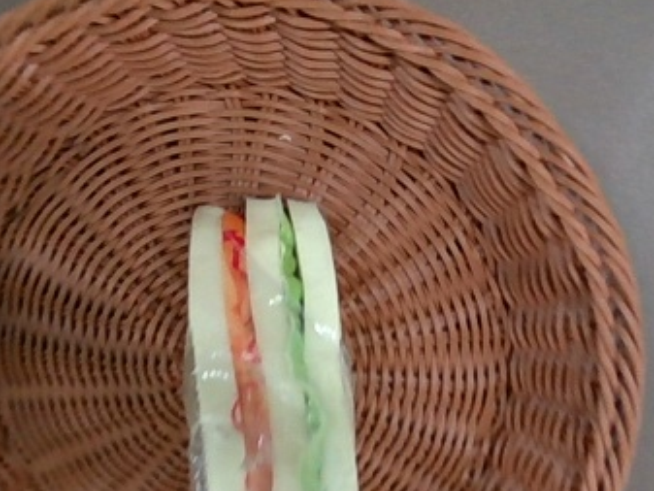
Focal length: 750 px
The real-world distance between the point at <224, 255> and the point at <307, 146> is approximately six centimetres.
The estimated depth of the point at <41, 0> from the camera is twenty-five centimetres.
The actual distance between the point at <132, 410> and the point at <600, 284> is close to nineteen centimetres.
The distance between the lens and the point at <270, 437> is twenty-three centimetres.
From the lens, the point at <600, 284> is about twenty-five centimetres away.
